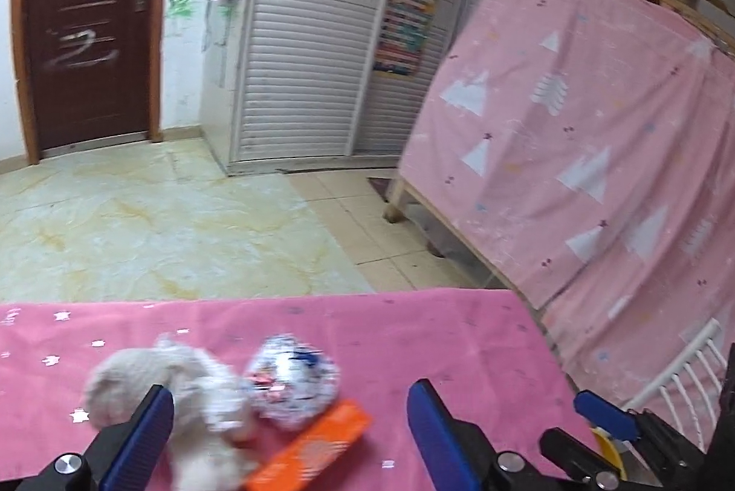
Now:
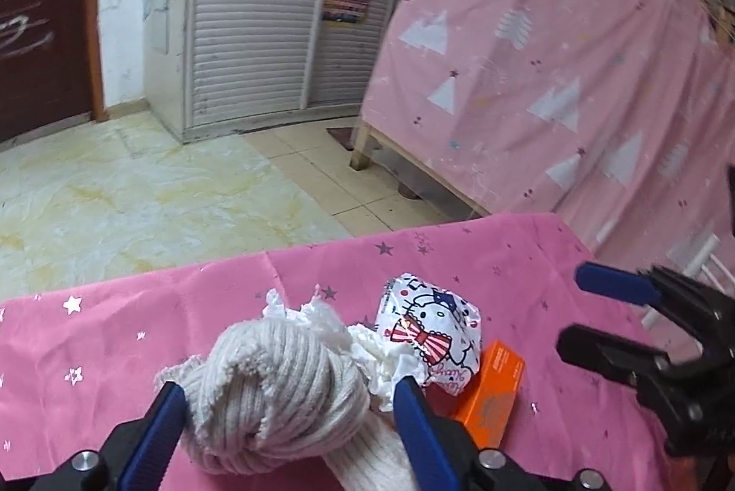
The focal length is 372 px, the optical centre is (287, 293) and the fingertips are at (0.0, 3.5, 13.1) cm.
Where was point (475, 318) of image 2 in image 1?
[335, 377]
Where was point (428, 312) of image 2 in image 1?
[283, 365]
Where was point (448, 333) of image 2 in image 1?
[294, 383]
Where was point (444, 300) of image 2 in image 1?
[307, 358]
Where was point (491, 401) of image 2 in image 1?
[316, 444]
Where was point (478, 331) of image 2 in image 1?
[334, 387]
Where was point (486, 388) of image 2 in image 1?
[317, 433]
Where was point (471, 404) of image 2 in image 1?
[299, 442]
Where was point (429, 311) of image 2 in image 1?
[285, 364]
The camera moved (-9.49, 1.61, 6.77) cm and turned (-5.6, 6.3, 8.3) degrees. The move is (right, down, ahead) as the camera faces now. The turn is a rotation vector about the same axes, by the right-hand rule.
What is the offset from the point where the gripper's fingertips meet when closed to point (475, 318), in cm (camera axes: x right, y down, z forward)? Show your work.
In image 1: (335, 377)
Lens distortion: too large to triangulate
Depth by eye ≈ 18.8 cm
Right of the camera ≈ 10.4 cm
Down from the camera ≈ 1.4 cm
From the fingertips = (right, down, depth) − fingertips = (10.4, 1.4, 18.8) − (0.0, 3.5, 13.1) = (10.4, -2.1, 5.7) cm
Would the fingertips close on that exact spot? no
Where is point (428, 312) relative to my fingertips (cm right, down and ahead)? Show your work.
In image 1: (283, 365)
Lens distortion: small
With the camera's turn undone = (283, 365) rotated by (5.6, -6.3, -8.3) degrees = (250, 331)
Parallax in x = 250 − 428 = -178 px
Pixels from centre = 250 − 287 = -37 px
Depth = (focal length × move right − pixels from centre × move ahead) / parallax = (372 × (-9.49) − (-37) × 6.77) / (-178) = (-3530.28 − (-250.49)) / (-178) = -3279.79 / (-178) = 18.4 cm
Right of the camera ≈ 7.3 cm
Down from the camera ≈ 1.0 cm
From the fingertips = (right, down, depth) − fingertips = (7.3, 1.0, 18.4) − (0.0, 3.5, 13.1) = (7.3, -2.5, 5.3) cm
Would the fingertips close on that exact spot? no
